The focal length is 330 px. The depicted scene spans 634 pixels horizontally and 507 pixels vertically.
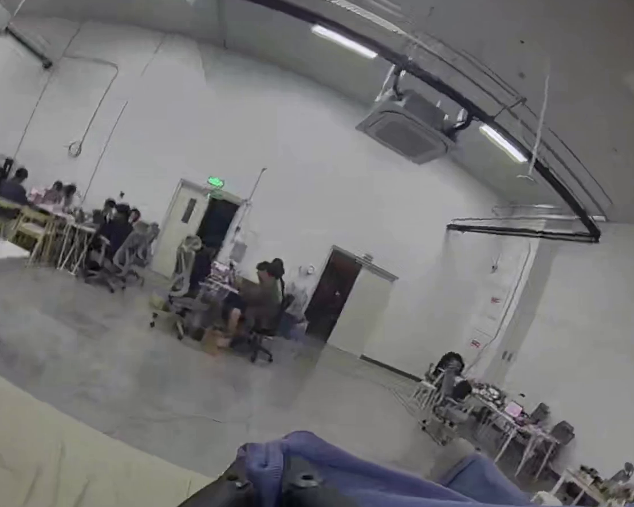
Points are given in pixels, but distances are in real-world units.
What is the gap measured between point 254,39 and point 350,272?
5.45 meters

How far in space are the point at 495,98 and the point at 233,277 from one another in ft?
13.30

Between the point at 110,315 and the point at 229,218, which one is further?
the point at 229,218

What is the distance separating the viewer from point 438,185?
24.958ft

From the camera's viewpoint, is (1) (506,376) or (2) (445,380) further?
(1) (506,376)

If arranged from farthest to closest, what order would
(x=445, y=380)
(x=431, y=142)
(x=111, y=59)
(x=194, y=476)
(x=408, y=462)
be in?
(x=111, y=59), (x=445, y=380), (x=431, y=142), (x=408, y=462), (x=194, y=476)

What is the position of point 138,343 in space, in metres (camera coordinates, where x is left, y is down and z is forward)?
(1.807, 0.871, 2.872)

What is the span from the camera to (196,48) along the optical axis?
6316mm

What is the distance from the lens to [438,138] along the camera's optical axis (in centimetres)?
348.7

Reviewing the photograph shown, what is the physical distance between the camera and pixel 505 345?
667.4cm

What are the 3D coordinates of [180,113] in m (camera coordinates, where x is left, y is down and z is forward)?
(2.799, -3.171, 6.328)

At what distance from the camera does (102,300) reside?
349.8 centimetres

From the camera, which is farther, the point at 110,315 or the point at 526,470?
the point at 526,470

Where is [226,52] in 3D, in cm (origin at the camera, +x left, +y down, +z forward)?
(182.0, -468.9, 646.6)

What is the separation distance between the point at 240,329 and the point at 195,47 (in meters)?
6.45

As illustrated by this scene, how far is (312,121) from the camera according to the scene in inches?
272.89

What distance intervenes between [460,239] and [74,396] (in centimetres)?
818.0

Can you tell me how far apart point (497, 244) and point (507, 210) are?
0.92 m

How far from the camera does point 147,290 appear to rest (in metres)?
4.83

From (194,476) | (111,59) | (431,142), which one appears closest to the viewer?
(194,476)

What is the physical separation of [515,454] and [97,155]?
34.284 feet

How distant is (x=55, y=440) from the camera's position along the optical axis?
70.5 centimetres

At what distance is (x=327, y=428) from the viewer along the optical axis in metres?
3.03
